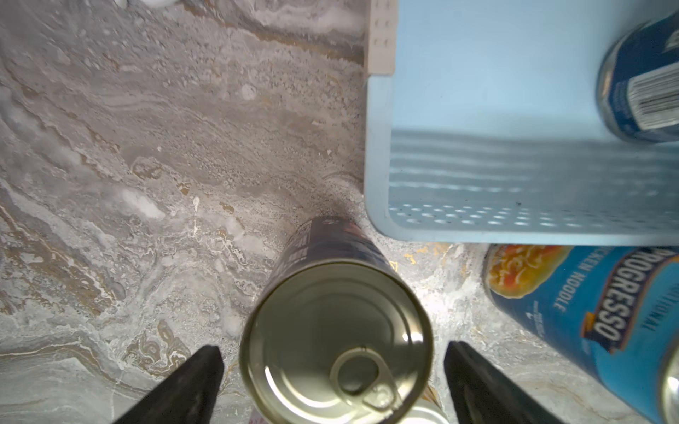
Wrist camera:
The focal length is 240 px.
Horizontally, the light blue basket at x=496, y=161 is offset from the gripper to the right.
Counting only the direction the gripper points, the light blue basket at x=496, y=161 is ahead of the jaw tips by 0.122m.
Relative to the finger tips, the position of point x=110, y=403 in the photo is lower.
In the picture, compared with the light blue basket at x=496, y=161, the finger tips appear lower.
